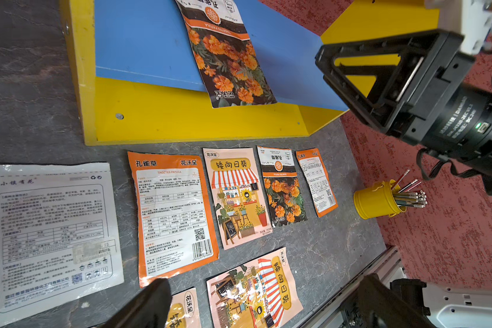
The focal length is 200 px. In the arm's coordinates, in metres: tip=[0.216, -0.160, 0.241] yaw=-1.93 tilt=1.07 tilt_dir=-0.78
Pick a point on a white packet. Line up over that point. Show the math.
White packet: pixel (51, 237)
Where the gripper would land: (157, 282)
Offset right in the image ≈ -0.114 m
Offset up in the image ≈ 0.040 m
Image right, in the arm's axes = (cos(yaw), sin(yaw)) = (cos(-1.93), sin(-1.93)) = (-0.352, -0.936)
Image up, in the arm's axes = (-sin(yaw), cos(yaw)) = (0.936, -0.352)
Move = offset right · image right + offset up · image up = -0.114 · (-0.352, -0.936) + 0.040 · (0.936, -0.352) = (0.078, 0.093) m
Goal = tip + move = (0.216, -0.160) + (0.078, 0.093) = (0.294, -0.067) m
Length of the move = √(0.078² + 0.093²) = 0.121 m
Lined up before moving (within 0.02 m)? 0.121 ≥ 0.02, so no
